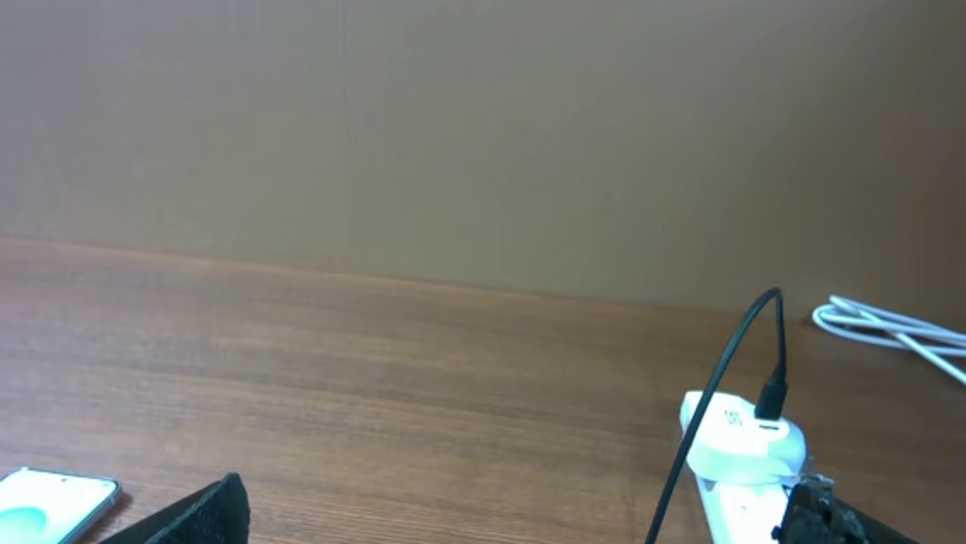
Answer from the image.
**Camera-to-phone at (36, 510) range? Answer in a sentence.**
I'd estimate 298 mm.

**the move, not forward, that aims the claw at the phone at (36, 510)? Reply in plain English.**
261 mm left and 153 mm down to line up with the phone at (36, 510).

